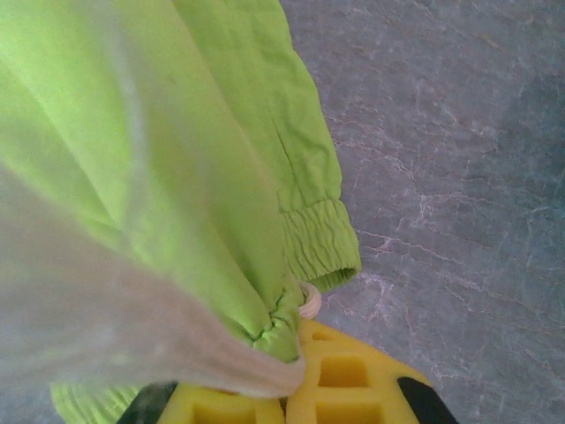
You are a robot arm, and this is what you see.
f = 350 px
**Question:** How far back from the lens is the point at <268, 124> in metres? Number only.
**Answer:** 0.24

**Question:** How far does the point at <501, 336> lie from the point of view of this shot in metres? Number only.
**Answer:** 0.24

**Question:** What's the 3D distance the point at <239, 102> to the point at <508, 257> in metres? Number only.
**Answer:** 0.23

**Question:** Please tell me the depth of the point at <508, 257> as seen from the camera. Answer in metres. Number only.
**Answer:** 0.26

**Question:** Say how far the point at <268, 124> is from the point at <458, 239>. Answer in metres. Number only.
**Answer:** 0.16

